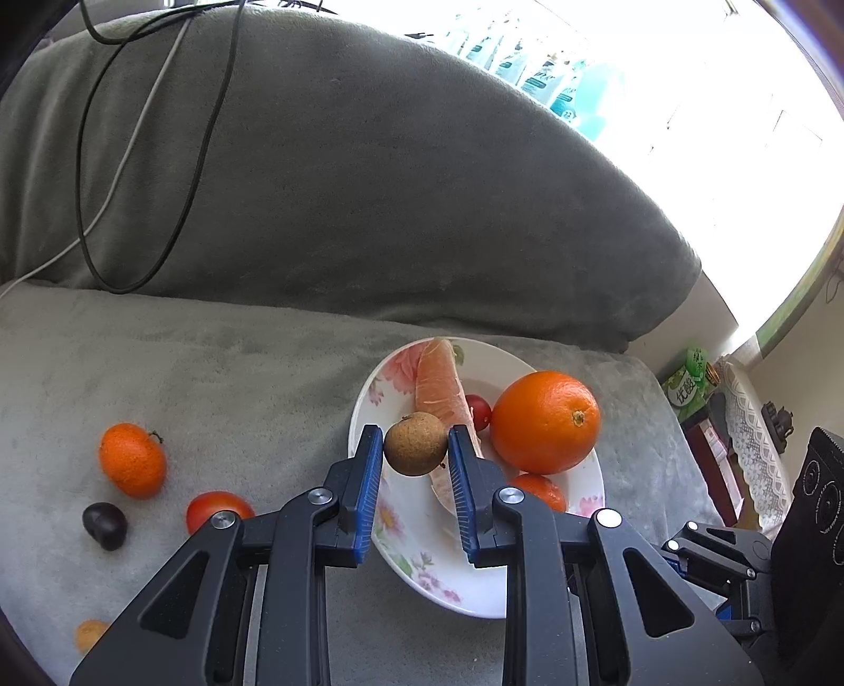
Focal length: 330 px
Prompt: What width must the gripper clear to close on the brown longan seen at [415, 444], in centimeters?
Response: 2.6 cm

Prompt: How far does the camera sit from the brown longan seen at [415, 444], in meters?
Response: 0.117 m

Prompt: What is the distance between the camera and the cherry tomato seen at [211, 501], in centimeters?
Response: 10.6 cm

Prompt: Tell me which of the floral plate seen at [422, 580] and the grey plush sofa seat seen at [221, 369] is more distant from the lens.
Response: the grey plush sofa seat

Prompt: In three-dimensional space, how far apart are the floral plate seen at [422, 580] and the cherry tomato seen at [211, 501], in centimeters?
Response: 9.6 cm

